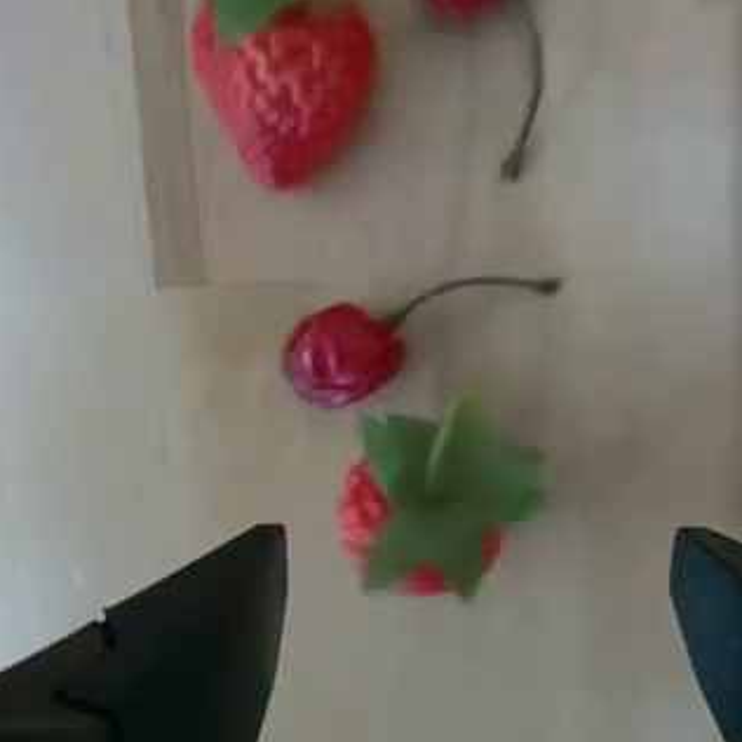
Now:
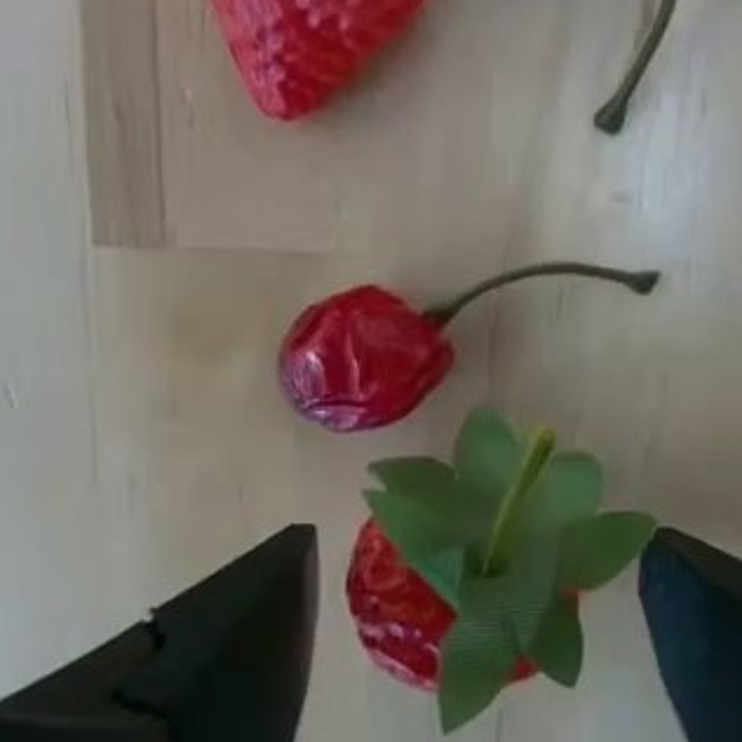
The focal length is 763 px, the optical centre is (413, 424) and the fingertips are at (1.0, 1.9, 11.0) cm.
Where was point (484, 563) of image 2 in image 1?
[427, 490]
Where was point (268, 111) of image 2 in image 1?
[267, 187]
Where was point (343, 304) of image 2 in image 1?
[323, 317]
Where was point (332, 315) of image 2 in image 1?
[315, 325]
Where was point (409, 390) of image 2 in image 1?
[372, 374]
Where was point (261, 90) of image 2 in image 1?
[260, 174]
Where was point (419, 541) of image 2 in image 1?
[385, 476]
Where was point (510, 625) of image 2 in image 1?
[450, 537]
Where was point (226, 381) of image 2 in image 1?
[251, 381]
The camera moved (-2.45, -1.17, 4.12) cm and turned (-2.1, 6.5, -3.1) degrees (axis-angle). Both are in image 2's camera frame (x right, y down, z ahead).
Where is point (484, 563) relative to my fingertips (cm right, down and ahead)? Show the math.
In image 1: (427, 490)
Lens distortion: small
Corrected for the turn = (427, 490) rotated by (2.1, -6.5, 3.1) degrees = (337, 460)
Shift in x = 337 - 484 = -147 px
Pixels from centre = 337 - 413 = -76 px
Depth = (focal length × move right - pixels from centre × move ahead) / shift = (763 × (-2.45) - (-76) × 4.12) / (-147) = (-1869.35 - (-313.12)) / (-147) = -1556.23 / (-147) = 10.6 cm
Right of the camera = (x - centre x) × depth / focal length = (484 - 413) × 10.6 / 763 = 1.0 cm
Down from the camera = (y - centre y) × depth / focal length = (563 - 424) × 10.6 / 763 = 1.9 cm
Offset = (right, down, depth) - fingertips = (1.0, 1.9, 10.6) - (1.0, 1.9, 11.0) = (0.0, 0.0, -0.4) cm
Would closing now pinch that exact spot? yes
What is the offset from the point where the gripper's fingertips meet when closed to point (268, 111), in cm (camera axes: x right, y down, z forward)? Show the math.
In image 1: (267, 187)
Lens distortion: small
Corrected for the turn = (267, 187) rotated by (2.1, -6.5, 3.1) degrees = (187, 138)
Shift in x = 187 - 268 = -81 px
Pixels from centre = 187 - 413 = -226 px
Depth = (focal length × move right - pixels from centre × move ahead) / shift = (763 × (-2.45) - (-226) × 4.12) / (-81) = (-1869.35 - (-931.12)) / (-81) = -938.23 / (-81) = 11.6 cm
Right of the camera = (x - centre x) × depth / focal length = (268 - 413) × 11.6 / 763 = -2.2 cm
Down from the camera = (y - centre y) × depth / focal length = (111 - 424) × 11.6 / 763 = -4.8 cm
Offset = (right, down, depth) - fingertips = (-2.2, -4.8, 11.6) - (1.0, 1.9, 11.0) = (-3.2, -6.7, 0.6) cm
Would closing now pinch that exact spot? no
